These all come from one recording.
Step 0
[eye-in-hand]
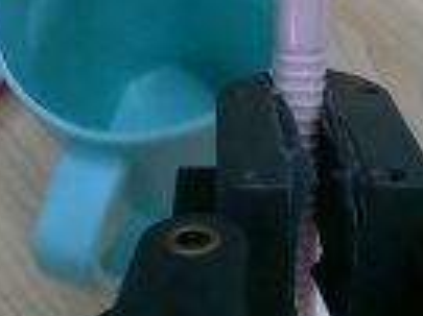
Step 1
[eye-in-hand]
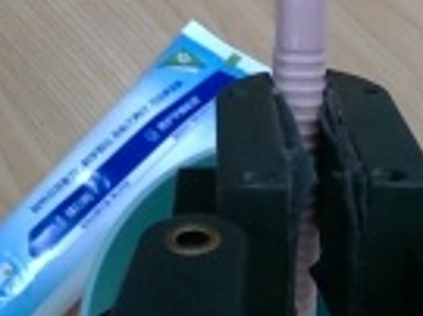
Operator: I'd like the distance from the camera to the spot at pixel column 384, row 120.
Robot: 89 mm
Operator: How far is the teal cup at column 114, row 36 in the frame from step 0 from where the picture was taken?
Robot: 240 mm
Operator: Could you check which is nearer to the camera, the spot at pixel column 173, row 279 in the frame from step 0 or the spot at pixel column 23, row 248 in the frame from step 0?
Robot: the spot at pixel column 173, row 279 in the frame from step 0
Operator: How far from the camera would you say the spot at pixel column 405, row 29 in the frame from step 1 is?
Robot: 298 mm
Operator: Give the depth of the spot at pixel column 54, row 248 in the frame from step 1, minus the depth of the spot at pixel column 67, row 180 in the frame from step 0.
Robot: 68 mm
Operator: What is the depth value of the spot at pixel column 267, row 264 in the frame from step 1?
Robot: 78 mm
